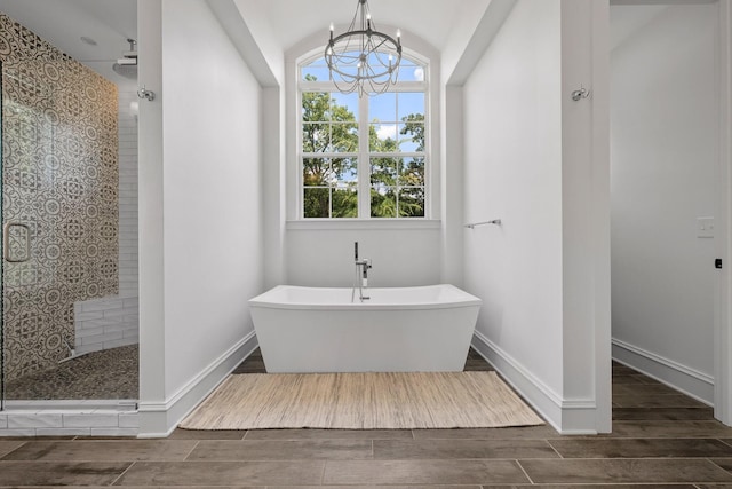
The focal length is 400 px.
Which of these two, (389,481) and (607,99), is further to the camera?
(607,99)

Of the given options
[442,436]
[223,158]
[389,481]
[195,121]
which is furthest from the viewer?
[223,158]

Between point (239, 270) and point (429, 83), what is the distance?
2733 millimetres

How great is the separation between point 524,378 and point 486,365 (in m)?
0.61

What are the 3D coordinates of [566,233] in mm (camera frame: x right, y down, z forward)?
(1003, -57, 2010)

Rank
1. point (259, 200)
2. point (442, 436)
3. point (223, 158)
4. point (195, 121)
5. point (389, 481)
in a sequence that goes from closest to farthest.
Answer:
point (389, 481) < point (442, 436) < point (195, 121) < point (223, 158) < point (259, 200)

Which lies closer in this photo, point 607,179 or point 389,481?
point 389,481

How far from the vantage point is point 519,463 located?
1702 millimetres

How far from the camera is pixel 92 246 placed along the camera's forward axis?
111 inches

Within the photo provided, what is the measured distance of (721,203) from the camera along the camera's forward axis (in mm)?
2047

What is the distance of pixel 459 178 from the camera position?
13.0ft

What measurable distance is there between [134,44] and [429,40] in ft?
8.91

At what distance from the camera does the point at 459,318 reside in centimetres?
279

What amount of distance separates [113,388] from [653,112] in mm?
3834

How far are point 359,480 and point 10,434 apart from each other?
177 cm

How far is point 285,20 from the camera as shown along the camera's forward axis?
12.3ft

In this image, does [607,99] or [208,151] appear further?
[208,151]

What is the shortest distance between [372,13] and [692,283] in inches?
137

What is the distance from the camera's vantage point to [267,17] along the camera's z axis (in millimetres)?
3408

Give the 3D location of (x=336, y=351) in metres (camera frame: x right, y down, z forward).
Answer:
(-0.21, 0.75, 2.84)

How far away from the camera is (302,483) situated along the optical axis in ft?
5.16

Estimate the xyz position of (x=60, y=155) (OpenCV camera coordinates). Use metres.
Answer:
(-2.10, -0.61, 2.76)

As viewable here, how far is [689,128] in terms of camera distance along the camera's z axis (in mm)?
2488
